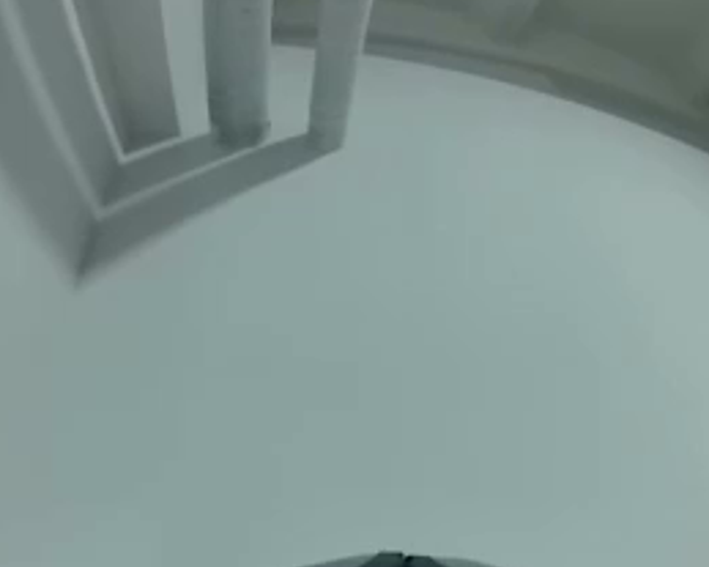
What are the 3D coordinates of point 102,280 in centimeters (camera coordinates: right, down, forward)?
(-50.8, -1.9, 79.0)

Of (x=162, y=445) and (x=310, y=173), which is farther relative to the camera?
(x=310, y=173)

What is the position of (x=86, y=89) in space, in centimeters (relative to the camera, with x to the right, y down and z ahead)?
(-55.3, -41.5, 77.7)

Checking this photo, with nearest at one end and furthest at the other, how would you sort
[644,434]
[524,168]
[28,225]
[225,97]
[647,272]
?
[28,225] → [644,434] → [225,97] → [647,272] → [524,168]

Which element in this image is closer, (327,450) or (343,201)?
(327,450)

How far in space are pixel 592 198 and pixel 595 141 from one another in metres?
0.38

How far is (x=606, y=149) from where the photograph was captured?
1.37 m

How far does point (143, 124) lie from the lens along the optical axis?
99.9cm

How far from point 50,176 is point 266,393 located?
0.56 meters

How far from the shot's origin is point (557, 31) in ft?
7.61

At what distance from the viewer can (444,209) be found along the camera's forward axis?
1.02 metres

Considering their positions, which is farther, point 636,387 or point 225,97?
point 225,97

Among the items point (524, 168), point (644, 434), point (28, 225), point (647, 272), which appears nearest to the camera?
point (28, 225)

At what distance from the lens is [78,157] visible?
776mm

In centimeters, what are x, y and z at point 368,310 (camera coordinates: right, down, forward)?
(2.7, 5.4, 82.6)

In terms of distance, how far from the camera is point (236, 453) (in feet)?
2.09

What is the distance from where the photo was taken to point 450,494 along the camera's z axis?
635 mm

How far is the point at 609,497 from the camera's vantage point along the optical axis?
25.79 inches

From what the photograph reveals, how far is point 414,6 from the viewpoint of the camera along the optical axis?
6.767 ft

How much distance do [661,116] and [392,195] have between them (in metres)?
2.25

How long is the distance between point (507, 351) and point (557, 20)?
2.48 meters

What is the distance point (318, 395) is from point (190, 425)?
0.23 meters

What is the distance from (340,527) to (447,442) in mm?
243
